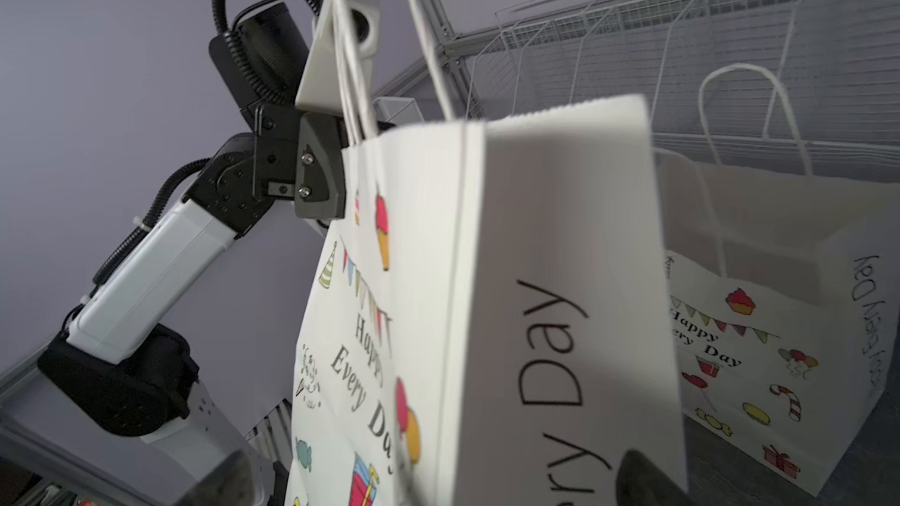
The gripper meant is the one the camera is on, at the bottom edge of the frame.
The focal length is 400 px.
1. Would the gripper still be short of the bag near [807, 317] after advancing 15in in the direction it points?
Nope
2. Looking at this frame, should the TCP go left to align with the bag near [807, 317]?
Nope
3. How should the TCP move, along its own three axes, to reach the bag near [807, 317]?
Right by 10.1in, down by 2.9in, forward by 6.5in
